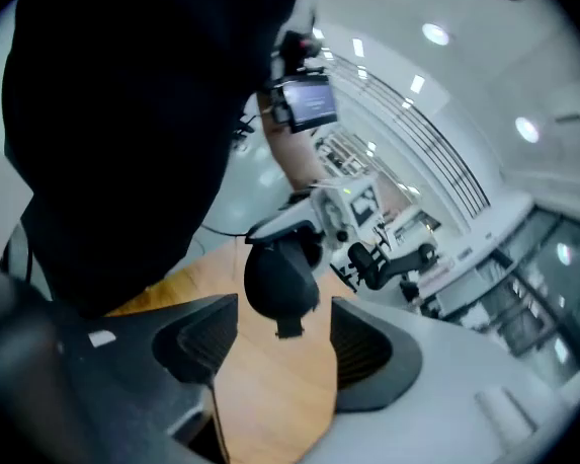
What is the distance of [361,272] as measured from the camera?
5.162 ft

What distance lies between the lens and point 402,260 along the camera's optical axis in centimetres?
140.7

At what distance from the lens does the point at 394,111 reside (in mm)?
3090

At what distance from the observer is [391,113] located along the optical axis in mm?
3156

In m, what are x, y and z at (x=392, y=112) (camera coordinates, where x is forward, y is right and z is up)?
(3.131, 2.897, 3.281)

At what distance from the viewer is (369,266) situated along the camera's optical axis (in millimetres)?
1487

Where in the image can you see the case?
(280, 273)

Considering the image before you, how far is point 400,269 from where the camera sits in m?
1.312

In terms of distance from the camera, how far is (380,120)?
323.1cm

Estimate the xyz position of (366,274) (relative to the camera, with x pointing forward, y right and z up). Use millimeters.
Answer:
(1498, 806, -446)

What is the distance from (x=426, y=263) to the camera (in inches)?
45.98
